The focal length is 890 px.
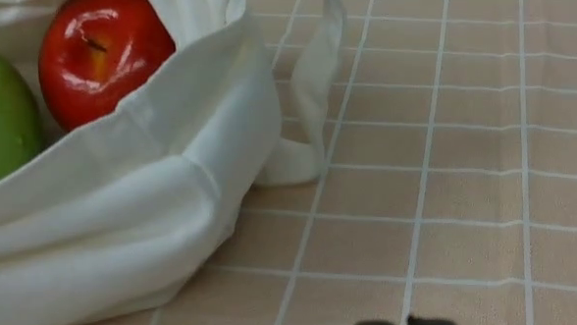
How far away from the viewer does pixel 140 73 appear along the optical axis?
385 millimetres

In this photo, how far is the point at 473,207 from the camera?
0.395 metres

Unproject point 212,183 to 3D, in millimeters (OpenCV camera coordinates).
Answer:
(-27, 7, 319)

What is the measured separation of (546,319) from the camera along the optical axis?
0.340m

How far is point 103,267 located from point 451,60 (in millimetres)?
262

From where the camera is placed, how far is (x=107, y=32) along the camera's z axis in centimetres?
38.8

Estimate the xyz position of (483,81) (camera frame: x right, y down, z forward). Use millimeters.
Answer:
(107, -44, 481)

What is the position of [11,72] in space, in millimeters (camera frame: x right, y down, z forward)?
(-118, -39, 391)

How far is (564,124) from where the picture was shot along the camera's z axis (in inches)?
17.60

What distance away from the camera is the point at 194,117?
1.027ft

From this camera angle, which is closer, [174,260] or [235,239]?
[174,260]

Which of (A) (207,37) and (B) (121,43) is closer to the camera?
(A) (207,37)

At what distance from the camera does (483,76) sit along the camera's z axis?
486 mm

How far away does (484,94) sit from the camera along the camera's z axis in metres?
0.470

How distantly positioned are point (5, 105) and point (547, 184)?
240 mm

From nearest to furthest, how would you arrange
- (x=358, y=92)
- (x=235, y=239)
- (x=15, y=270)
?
(x=15, y=270) < (x=235, y=239) < (x=358, y=92)

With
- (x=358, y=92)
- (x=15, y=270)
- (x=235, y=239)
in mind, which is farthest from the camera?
(x=358, y=92)

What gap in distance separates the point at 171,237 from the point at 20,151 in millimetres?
99

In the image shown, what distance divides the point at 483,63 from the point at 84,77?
225 mm

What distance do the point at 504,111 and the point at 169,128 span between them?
0.710 feet

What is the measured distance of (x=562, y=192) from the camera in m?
0.402

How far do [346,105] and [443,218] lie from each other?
100 millimetres
